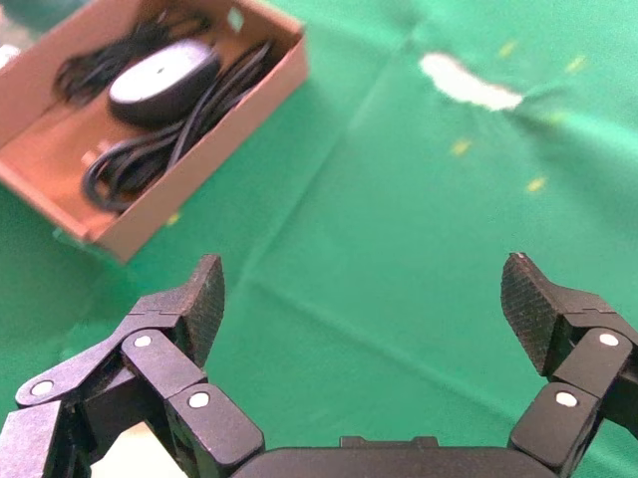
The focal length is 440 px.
Q1. Quick one: depth of the point at 261,224 in metres?
A1. 0.348

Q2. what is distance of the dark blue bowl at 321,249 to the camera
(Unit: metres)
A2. Dark blue bowl not found.

